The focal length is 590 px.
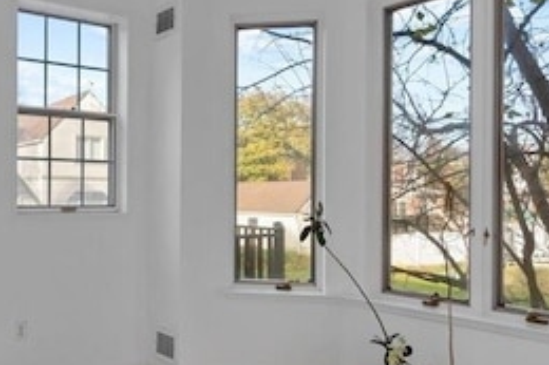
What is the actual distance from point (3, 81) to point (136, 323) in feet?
6.09

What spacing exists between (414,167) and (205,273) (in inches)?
56.6

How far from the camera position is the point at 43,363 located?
3425 mm

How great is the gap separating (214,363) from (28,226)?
154cm

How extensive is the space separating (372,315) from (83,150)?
2.12 metres

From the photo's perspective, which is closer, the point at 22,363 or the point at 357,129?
the point at 22,363

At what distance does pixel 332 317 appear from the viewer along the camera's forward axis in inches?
158

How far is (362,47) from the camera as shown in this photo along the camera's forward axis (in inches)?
157

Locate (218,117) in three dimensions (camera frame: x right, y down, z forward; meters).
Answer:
(-0.40, -0.44, 3.96)

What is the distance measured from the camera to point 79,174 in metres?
3.73

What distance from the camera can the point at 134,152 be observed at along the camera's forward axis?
3.93 m

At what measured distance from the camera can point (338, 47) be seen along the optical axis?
4083 millimetres

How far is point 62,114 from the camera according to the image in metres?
3.65

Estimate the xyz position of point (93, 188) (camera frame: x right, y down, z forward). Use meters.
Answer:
(-1.23, 0.04, 3.83)

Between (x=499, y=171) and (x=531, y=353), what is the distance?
0.93m

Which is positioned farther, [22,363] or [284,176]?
[284,176]

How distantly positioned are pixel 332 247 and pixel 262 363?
35.1 inches

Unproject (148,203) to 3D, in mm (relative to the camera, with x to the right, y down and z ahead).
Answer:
(-882, 148, 3992)

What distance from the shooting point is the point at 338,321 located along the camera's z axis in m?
4.02

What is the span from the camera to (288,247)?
4.10m
